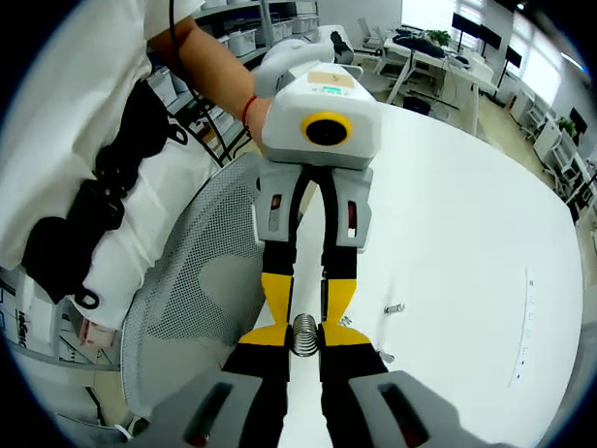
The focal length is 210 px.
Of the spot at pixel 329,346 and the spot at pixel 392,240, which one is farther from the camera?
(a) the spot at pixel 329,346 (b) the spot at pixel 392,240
(b)
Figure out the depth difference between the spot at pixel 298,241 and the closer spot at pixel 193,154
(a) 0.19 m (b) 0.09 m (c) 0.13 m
(c)
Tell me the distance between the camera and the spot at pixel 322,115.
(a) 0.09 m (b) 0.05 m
(a)
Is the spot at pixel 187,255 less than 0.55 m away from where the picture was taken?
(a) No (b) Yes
(b)
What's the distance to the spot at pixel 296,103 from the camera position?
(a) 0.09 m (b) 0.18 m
(a)
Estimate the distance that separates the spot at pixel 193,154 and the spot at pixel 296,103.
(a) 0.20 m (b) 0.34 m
(a)
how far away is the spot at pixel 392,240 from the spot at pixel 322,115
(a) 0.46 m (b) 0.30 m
(b)
